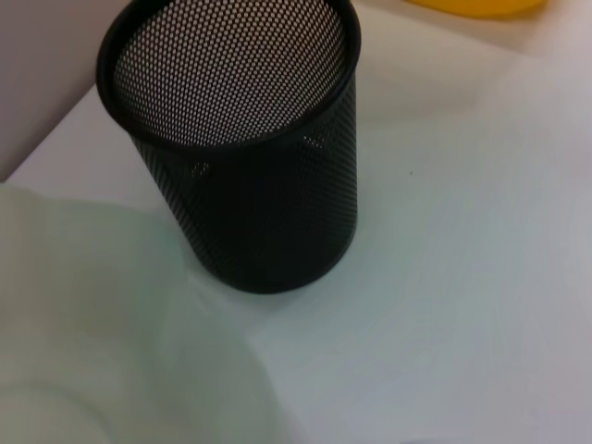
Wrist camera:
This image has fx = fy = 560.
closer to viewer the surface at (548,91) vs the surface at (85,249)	surface at (85,249)
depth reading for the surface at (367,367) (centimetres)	22.5
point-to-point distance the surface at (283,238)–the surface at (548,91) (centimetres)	16.8
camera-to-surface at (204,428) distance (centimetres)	21.8
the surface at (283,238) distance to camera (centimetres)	20.7
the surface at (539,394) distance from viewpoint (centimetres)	21.3
